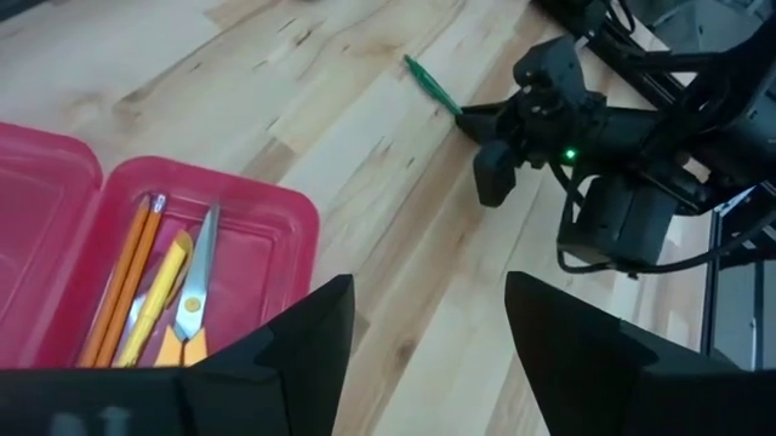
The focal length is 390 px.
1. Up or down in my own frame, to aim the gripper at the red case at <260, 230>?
down
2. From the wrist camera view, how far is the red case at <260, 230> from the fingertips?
approx 23.0 centimetres
